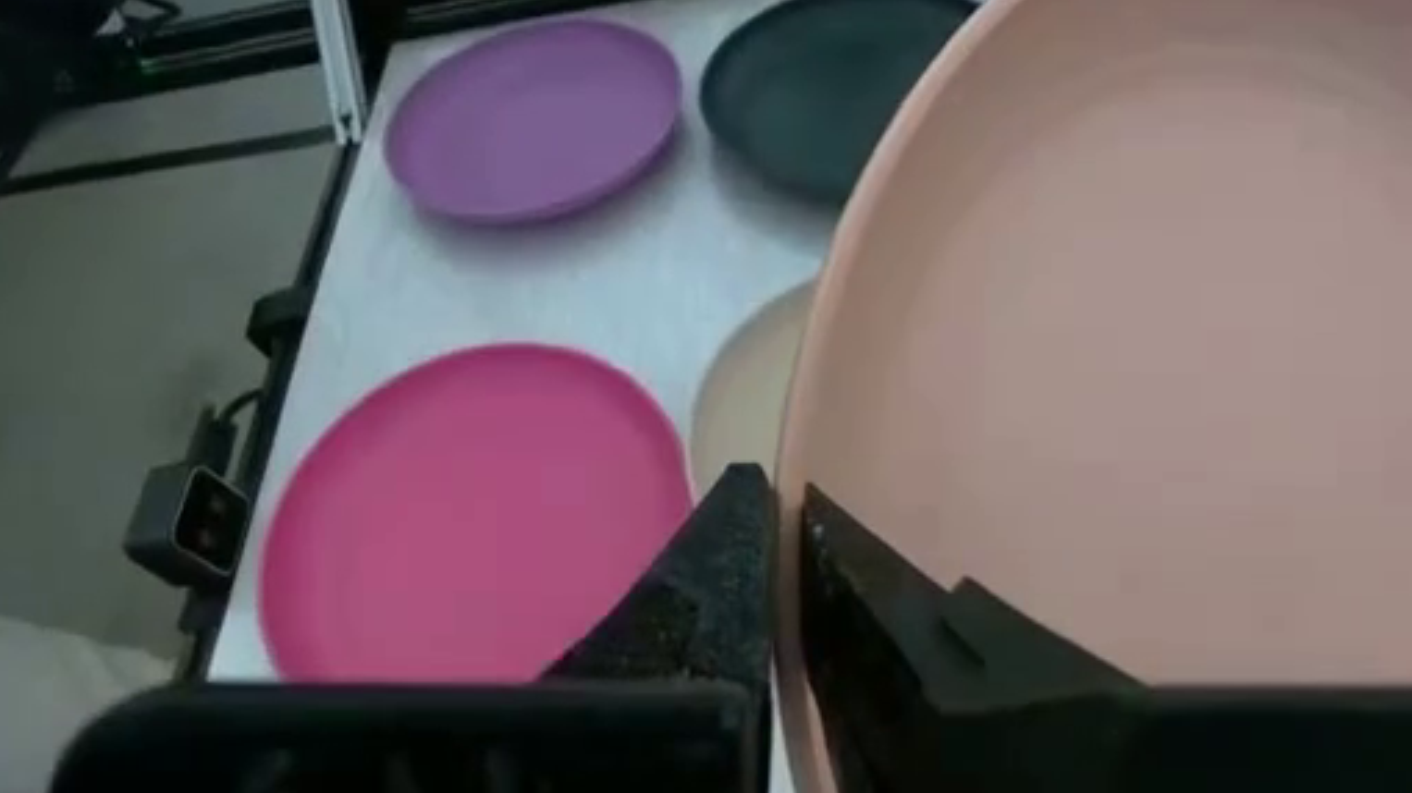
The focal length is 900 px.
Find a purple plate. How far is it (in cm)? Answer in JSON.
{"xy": [536, 120], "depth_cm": 59.1}
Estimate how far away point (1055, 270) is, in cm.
12.9
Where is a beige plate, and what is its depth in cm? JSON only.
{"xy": [1177, 389], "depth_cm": 13.4}
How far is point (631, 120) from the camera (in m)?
0.57
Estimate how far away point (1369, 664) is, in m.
0.14
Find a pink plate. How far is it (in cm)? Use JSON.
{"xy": [486, 503], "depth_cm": 42.2}
